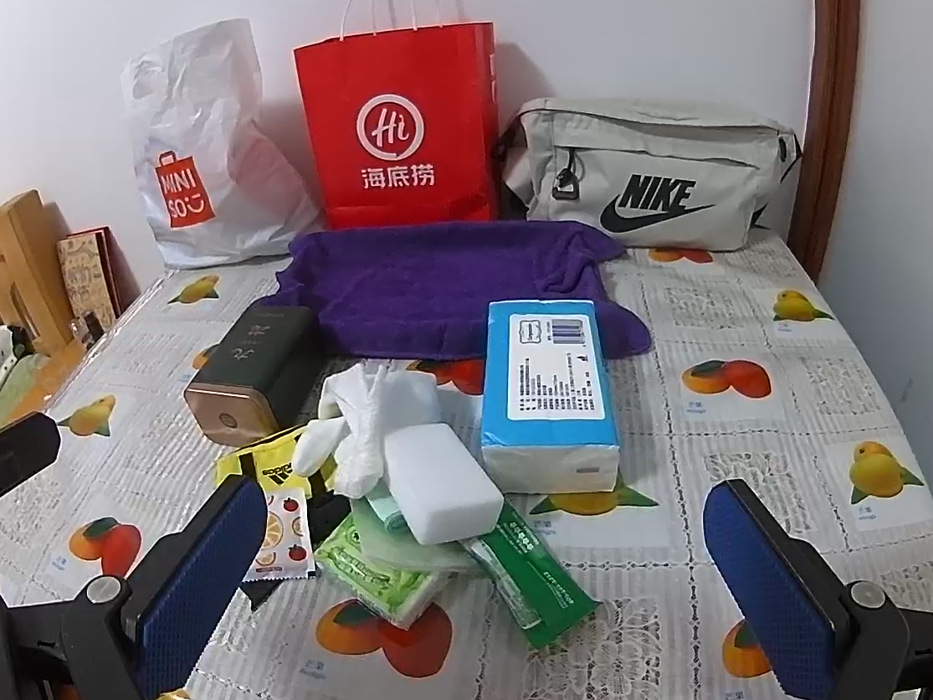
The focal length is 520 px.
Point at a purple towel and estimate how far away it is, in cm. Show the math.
Location: (443, 283)
Edges: (275, 291), (606, 289)
Size in pixels = √((606 − 275)² + (291 − 289)²) = 331 px
True size ≈ 34.4 cm
Depth = focal length × true size ÷ size in pixels = 520 × 34.4 ÷ 331 = 54.0 cm
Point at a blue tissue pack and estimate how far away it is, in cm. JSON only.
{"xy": [547, 392], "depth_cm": 34.8}
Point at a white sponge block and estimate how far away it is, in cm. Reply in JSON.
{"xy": [443, 484], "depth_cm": 29.2}
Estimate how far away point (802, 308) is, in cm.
50.3
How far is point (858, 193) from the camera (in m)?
0.58
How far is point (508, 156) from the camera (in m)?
0.65
